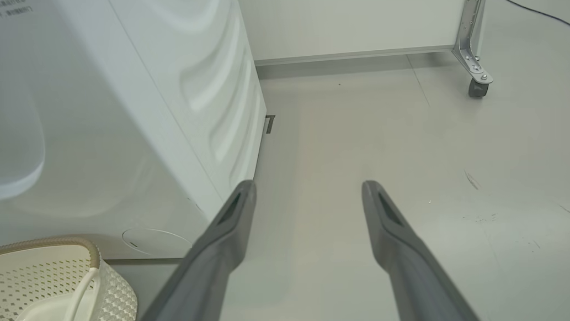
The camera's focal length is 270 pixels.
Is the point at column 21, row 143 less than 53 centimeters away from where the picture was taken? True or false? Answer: true
